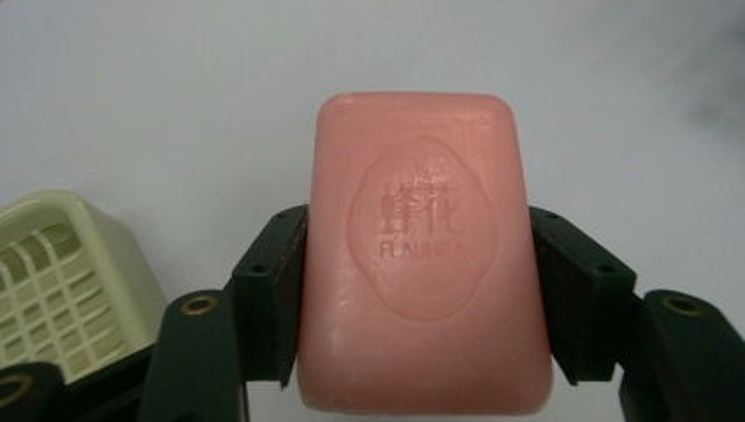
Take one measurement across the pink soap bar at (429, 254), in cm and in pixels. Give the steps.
True size ≈ 4.5 cm
Endpoints: (306, 254), (533, 254)
Apparent size = 533 − 306 = 227 px
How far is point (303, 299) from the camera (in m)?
0.076
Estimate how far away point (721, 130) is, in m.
0.212
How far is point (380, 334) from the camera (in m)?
0.068
